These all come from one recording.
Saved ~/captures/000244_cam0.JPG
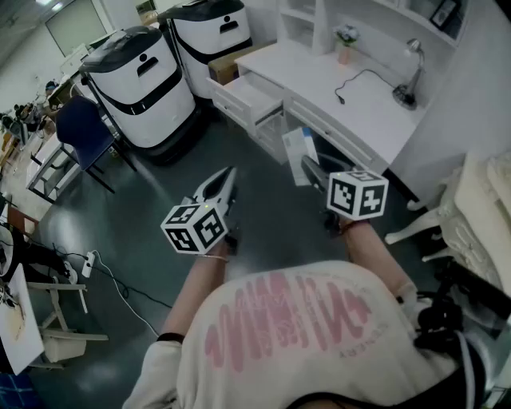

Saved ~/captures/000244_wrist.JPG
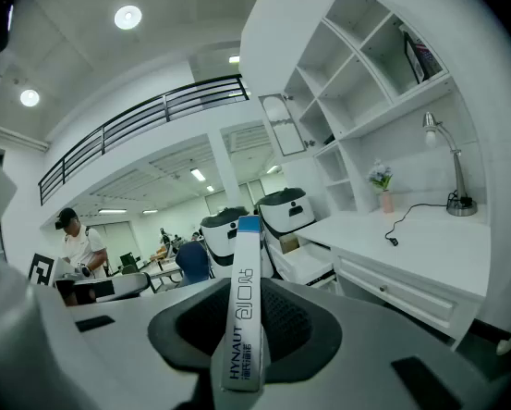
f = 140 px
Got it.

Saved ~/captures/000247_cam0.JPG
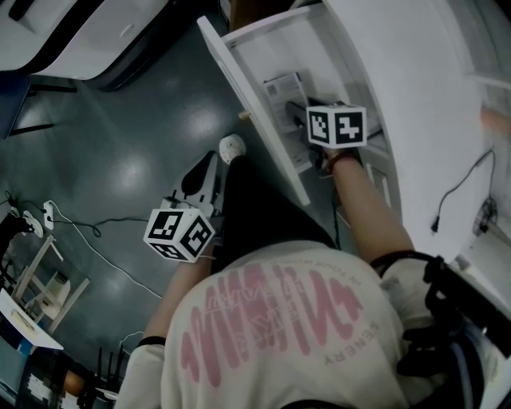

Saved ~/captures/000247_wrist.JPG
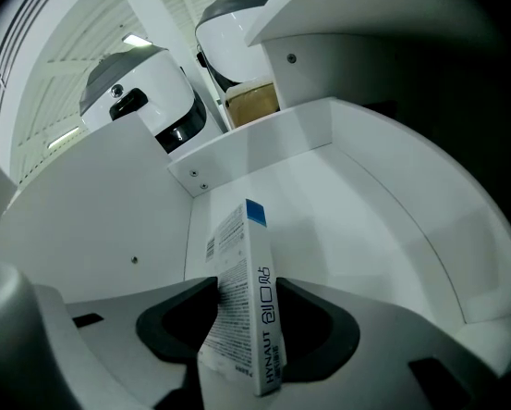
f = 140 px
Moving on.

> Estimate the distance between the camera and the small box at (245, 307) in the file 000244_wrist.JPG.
0.08 metres
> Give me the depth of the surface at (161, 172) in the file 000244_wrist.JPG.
2.93 metres
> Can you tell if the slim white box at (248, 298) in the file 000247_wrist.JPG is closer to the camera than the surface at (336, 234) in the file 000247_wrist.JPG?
yes
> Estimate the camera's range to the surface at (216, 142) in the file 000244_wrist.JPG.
2.01 metres
